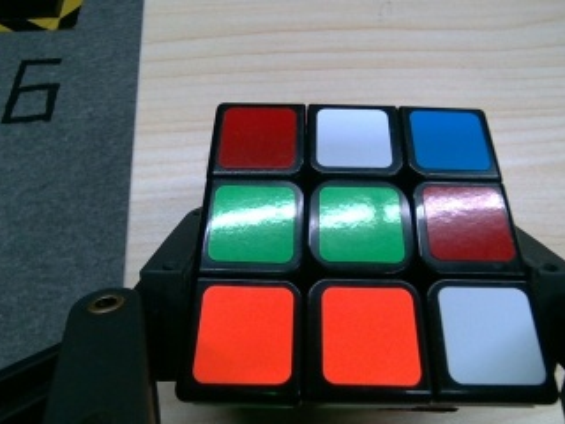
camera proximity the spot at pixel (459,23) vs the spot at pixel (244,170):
the spot at pixel (244,170)
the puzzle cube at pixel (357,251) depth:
69 mm
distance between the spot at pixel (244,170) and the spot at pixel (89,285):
784 mm
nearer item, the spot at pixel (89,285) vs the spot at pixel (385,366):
the spot at pixel (385,366)
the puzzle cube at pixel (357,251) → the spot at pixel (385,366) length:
20 mm
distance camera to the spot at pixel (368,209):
73 mm
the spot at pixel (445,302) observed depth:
64 mm
